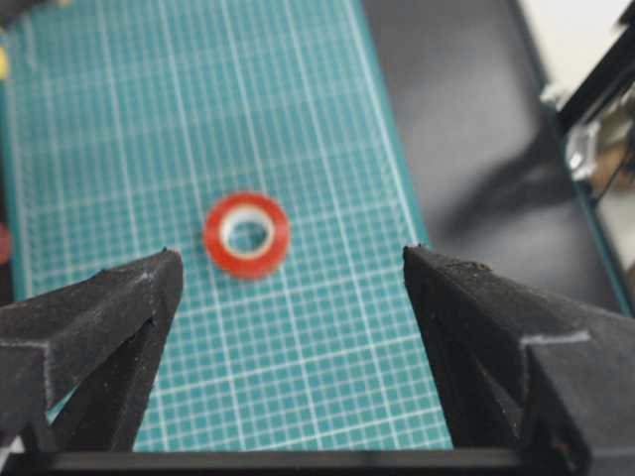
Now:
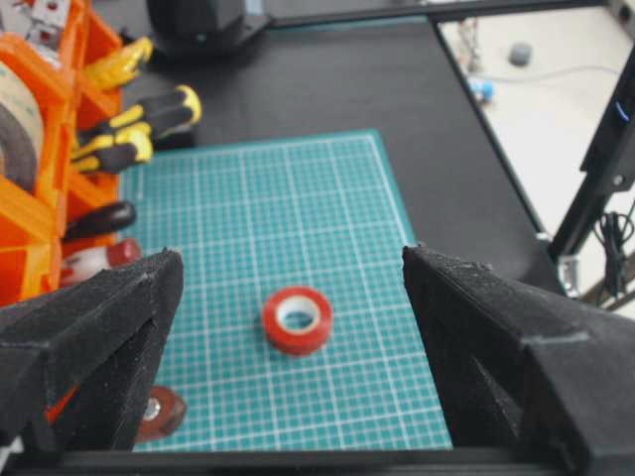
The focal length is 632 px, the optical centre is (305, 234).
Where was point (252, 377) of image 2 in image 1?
[198, 311]
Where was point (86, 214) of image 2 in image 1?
out of view
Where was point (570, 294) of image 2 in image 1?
[576, 175]
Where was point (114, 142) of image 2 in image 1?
out of view
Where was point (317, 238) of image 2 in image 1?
[267, 117]
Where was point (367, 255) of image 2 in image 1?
[331, 137]
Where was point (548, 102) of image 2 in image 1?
out of view
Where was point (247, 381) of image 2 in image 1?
[192, 316]
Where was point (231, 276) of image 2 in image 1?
[162, 176]
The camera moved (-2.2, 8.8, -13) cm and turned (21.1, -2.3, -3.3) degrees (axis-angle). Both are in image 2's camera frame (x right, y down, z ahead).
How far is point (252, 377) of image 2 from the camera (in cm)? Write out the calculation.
Same point in image 1: (198, 311)
Lens distortion: small
Without the rotation = (198, 311) rotated by (-21.1, 2.3, 3.3) degrees = (201, 562)
Disparity in y = 562 - 377 = 185 px
Pixels from centre = 562 - 234 = 328 px
Depth = (focal length * move down - pixels from centre * move ahead) / disparity = (632 * 8.8 - 328 * (-13)) / 185 = (5561.6 - (-4264)) / 185 = 9825.6 / 185 = 53.1 cm
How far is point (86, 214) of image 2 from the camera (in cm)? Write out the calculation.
Same point in image 1: out of view, so can't triangulate
Depth ~ 41.8 cm
